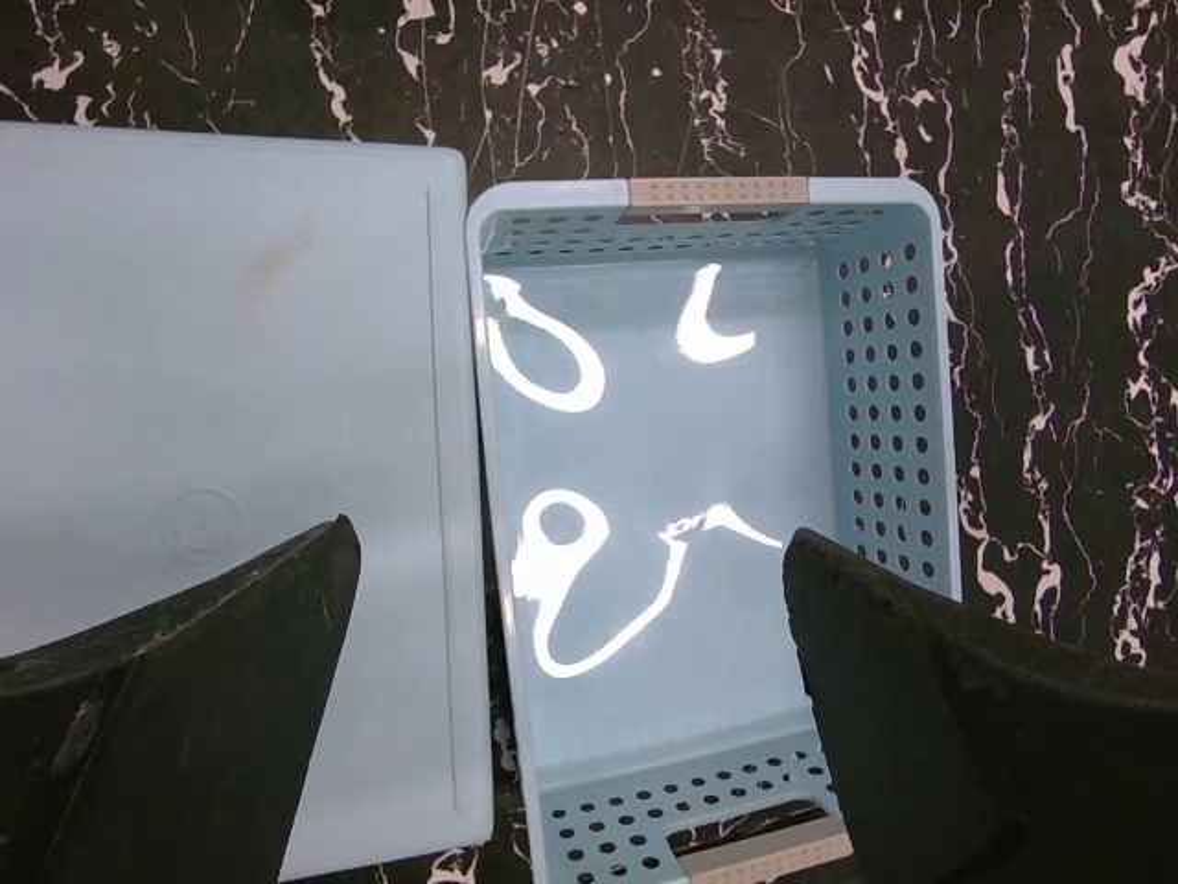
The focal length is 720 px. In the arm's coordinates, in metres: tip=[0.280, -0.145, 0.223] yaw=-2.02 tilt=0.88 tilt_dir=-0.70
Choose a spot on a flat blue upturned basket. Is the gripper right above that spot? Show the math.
Flat blue upturned basket: pixel (221, 369)
Going straight down, the gripper lands at: (478, 488)
Offset right in the image ≈ -0.087 m
Offset up in the image ≈ 0.042 m
Image right, in the arm's axes = (cos(yaw), sin(yaw)) = (cos(-2.02), sin(-2.02)) = (-0.434, -0.901)
Image up, in the arm's axes = (-sin(yaw), cos(yaw)) = (0.901, -0.434)
Move = offset right * image right + offset up * image up = -0.087 * (-0.434, -0.901) + 0.042 * (0.901, -0.434) = (0.076, 0.060) m
New position = tip + move = (0.280, -0.145) + (0.076, 0.060) = (0.356, -0.085) m
Distance to move = sqrt(0.076^2 + 0.060^2) = 0.097 m
Lined up (within 0.02 m)? 0.097 >= 0.02, so no
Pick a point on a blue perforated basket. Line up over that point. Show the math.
Blue perforated basket: pixel (893, 406)
Going straight down, the gripper lands at: (478, 488)
Offset right in the image ≈ 0.208 m
Offset up in the image ≈ 0.034 m
Image right, in the arm's axes = (cos(yaw), sin(yaw)) = (cos(-2.02), sin(-2.02)) = (-0.434, -0.901)
Image up, in the arm's axes = (-sin(yaw), cos(yaw)) = (0.901, -0.434)
Move = offset right * image right + offset up * image up = 0.208 * (-0.434, -0.901) + 0.034 * (0.901, -0.434) = (-0.060, -0.202) m
New position = tip + move = (0.280, -0.145) + (-0.060, -0.202) = (0.220, -0.347) m
Distance to move = sqrt((-0.060)^2 + (-0.202)^2) = 0.211 m
Lined up before moving (within 0.02 m)? 0.211 >= 0.02, so no
